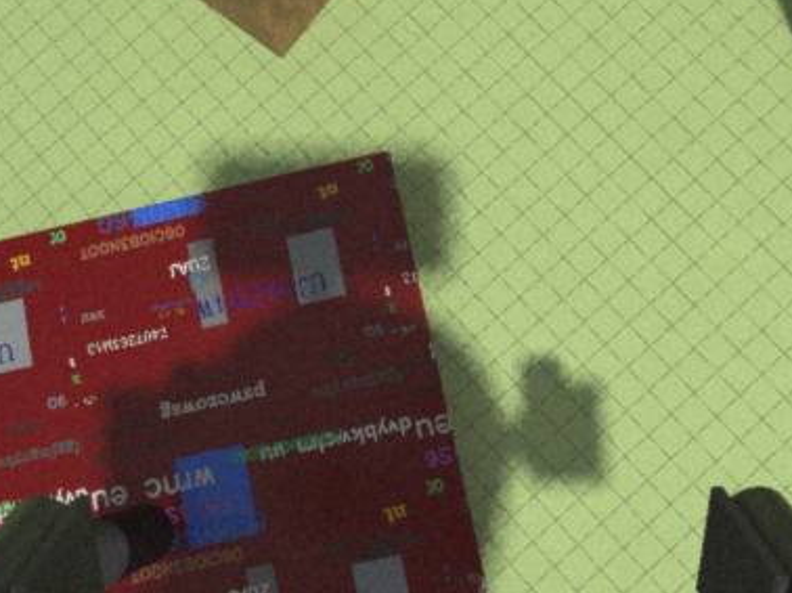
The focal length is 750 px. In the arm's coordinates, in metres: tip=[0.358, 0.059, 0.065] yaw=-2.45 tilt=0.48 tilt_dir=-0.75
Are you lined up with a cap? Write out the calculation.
Cap: pixel (133, 539)
Going straight down, the gripper lands at: (425, 478)
Error right in the picture ≈ -0.066 m
Error up in the picture ≈ -0.010 m
Picture right, in the arm's axes = (cos(yaw), sin(yaw)) = (cos(-2.45), sin(-2.45)) = (-0.770, -0.638)
Picture up, in the arm's axes = (-sin(yaw), cos(yaw)) = (0.638, -0.770)
Move = error right × picture right + error up × picture up = -0.066 × (-0.770, -0.638) + (-0.010) × (0.638, -0.770) = (0.044, 0.050) m
Target = tip + move = (0.358, 0.059) + (0.044, 0.050) = (0.402, 0.109) m
Length of the move = √(0.044² + 0.050²) = 0.067 m
Lined up (within 0.02 m)? 0.067 ≥ 0.02, so no
